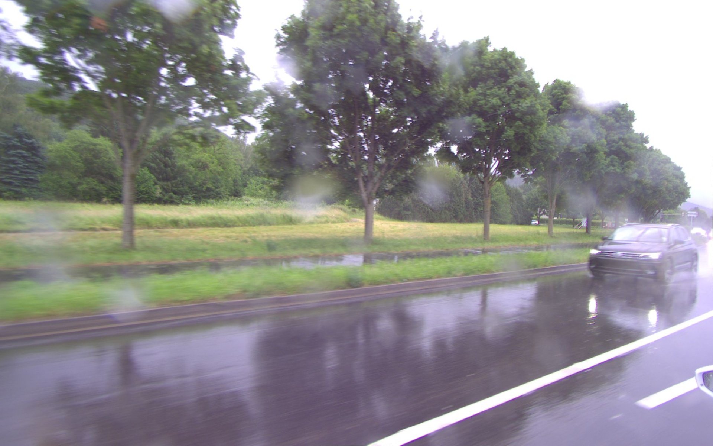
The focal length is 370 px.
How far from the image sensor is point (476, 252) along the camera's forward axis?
1309 centimetres

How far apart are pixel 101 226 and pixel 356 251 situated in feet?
48.3

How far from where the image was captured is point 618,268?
11063 millimetres

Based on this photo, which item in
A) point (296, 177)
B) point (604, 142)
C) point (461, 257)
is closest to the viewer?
point (461, 257)

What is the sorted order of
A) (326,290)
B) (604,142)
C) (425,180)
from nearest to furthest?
(326,290) → (425,180) → (604,142)

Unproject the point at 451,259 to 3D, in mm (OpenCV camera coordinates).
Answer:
(2966, 1041, 11750)

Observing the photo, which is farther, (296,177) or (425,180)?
(425,180)

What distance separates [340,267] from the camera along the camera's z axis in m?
8.18

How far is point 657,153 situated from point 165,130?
5706cm

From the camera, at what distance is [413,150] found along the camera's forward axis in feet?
56.2

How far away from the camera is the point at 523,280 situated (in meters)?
12.0

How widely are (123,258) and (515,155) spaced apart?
19252mm

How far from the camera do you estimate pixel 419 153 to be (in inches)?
717

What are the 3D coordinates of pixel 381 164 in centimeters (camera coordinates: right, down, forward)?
(98, -259, 1598)

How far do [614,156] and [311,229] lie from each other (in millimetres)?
25885

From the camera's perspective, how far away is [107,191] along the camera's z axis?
50.6 metres

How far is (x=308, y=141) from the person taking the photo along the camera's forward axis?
15.2m

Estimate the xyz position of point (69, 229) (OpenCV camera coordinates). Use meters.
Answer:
(-12.37, 0.17, 15.61)

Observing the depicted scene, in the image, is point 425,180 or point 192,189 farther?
point 192,189

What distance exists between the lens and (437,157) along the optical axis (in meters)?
24.6

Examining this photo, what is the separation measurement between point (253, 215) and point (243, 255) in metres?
18.5

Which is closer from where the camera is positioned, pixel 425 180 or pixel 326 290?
pixel 326 290

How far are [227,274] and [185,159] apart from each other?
188ft
